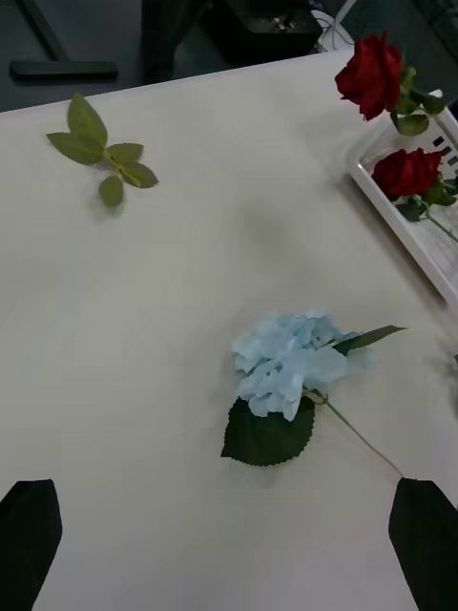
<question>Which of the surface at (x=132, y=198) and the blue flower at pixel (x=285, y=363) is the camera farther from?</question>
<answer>surface at (x=132, y=198)</answer>
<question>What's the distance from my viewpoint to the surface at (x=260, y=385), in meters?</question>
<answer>0.367</answer>
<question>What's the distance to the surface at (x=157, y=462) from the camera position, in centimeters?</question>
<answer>34.6</answer>
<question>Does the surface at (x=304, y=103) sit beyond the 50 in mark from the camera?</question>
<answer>no</answer>
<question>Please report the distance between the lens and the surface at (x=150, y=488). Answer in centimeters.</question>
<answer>33.5</answer>
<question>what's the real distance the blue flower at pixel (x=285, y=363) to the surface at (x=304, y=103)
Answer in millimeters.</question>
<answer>553</answer>
